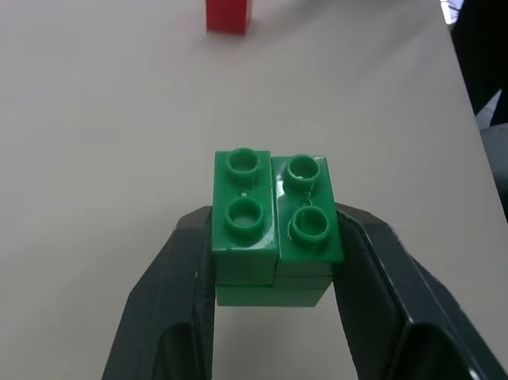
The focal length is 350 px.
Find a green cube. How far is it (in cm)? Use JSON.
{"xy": [244, 233], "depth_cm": 8.1}
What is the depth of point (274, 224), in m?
0.09
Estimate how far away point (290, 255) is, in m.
0.08
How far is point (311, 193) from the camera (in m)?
0.09
